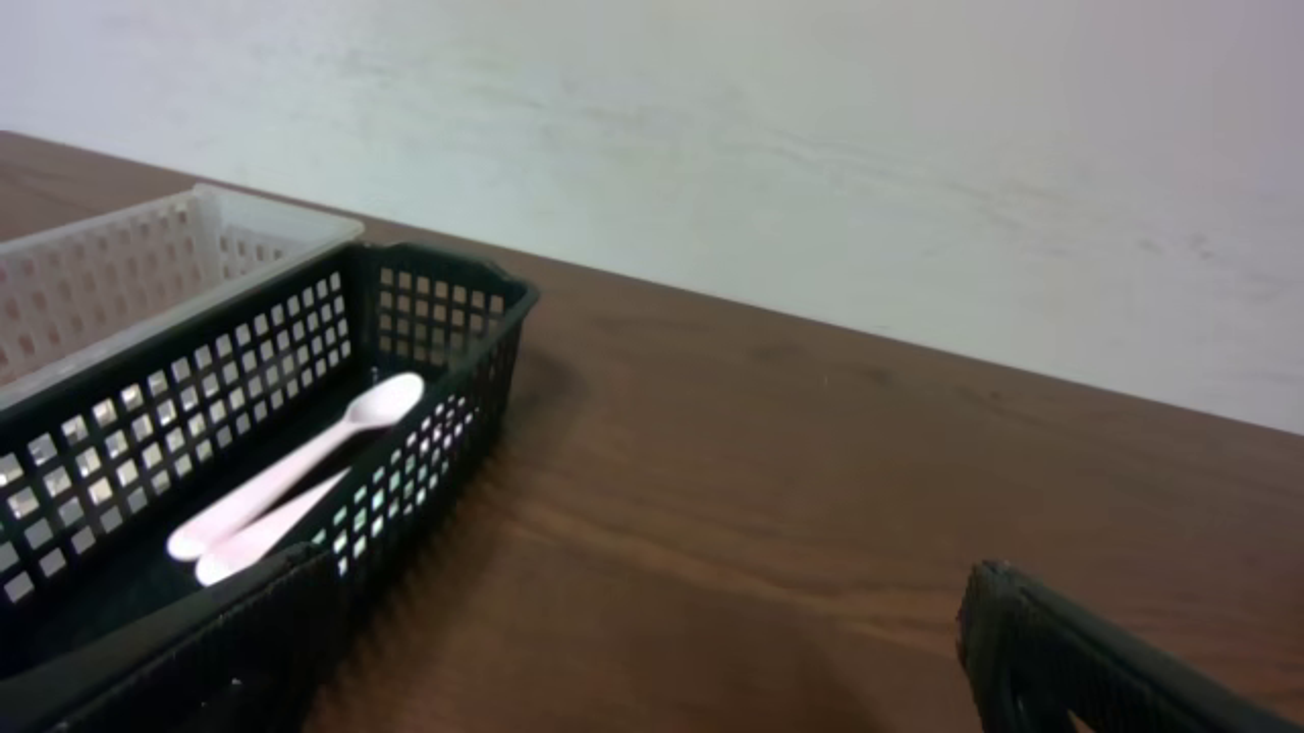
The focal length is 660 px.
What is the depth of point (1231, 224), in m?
0.476
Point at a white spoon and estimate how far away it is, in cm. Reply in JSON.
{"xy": [192, 532], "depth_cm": 26.9}
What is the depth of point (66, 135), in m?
0.689
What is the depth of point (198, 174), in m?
0.669
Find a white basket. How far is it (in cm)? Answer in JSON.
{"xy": [96, 273], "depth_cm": 35.2}
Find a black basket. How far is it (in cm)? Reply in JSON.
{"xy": [133, 440], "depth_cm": 26.8}
